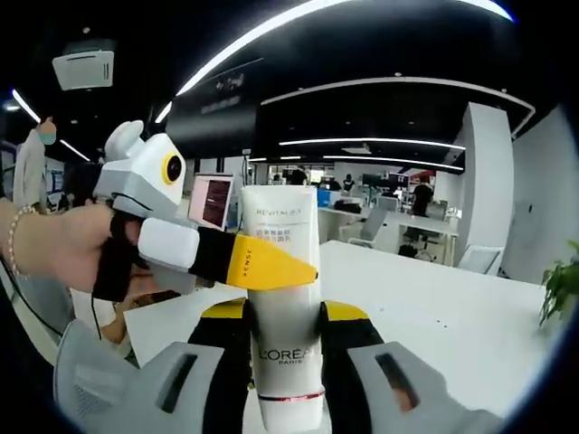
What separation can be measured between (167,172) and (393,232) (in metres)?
2.420

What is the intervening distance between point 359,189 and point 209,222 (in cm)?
510.7

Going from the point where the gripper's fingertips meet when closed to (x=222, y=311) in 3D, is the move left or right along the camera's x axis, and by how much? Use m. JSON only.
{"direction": "left", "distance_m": 0.045}

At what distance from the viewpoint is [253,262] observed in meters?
0.096

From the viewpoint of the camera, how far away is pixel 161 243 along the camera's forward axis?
0.272 feet

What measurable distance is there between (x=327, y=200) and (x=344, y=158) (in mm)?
3471

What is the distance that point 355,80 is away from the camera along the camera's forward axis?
6.911ft

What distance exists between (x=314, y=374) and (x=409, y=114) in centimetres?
408.3

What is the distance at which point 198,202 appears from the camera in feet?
2.630

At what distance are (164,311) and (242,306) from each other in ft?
1.638

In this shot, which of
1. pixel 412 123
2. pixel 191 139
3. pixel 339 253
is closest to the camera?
pixel 191 139

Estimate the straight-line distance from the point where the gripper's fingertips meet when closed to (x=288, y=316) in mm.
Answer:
30

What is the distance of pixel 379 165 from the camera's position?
5.158m

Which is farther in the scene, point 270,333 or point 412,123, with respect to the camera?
point 412,123

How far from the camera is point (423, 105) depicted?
2233 millimetres

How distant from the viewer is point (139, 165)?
0.102 metres

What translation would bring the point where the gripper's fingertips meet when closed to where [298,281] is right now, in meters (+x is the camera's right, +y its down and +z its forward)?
(-0.004, -0.020, -0.026)

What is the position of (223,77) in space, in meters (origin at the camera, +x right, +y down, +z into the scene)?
(-0.231, -0.518, 0.537)

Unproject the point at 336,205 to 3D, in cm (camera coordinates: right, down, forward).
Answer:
(73.6, -18.1, 278.2)

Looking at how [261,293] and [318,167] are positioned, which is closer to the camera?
[261,293]

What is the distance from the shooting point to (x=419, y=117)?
105.66 inches

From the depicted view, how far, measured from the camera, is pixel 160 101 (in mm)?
2501

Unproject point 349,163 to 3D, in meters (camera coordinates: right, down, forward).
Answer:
(1.962, -1.703, 5.570)

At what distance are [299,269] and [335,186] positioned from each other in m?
5.717

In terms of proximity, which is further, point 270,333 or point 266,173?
point 266,173

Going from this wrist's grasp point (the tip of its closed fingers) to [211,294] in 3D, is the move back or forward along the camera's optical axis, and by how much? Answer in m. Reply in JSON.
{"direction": "forward", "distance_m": 0.421}

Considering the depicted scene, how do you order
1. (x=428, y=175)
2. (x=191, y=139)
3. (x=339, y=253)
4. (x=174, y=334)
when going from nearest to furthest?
(x=174, y=334), (x=191, y=139), (x=339, y=253), (x=428, y=175)
